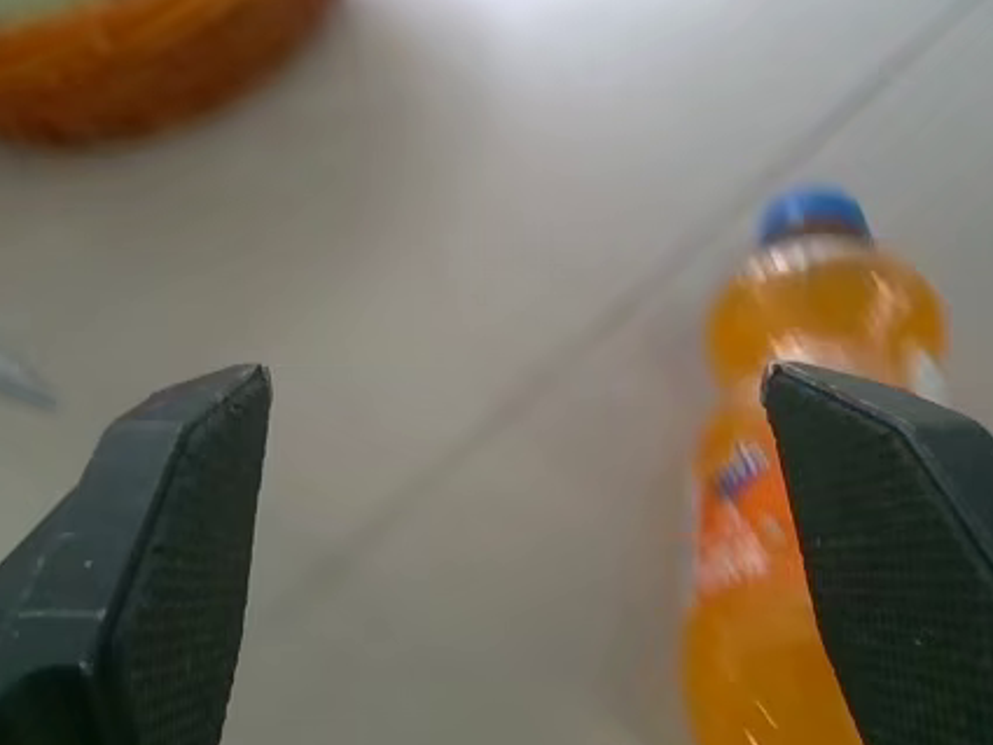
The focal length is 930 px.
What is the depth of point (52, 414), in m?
0.30
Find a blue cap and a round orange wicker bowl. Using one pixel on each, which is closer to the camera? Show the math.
Blue cap: at (807, 206), depth ≈ 23.5 cm
Round orange wicker bowl: at (141, 59), depth ≈ 32.5 cm
Comparison: 23.5 < 32.5
Closer to the camera: blue cap
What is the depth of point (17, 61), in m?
0.31
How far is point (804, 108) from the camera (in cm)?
32.7
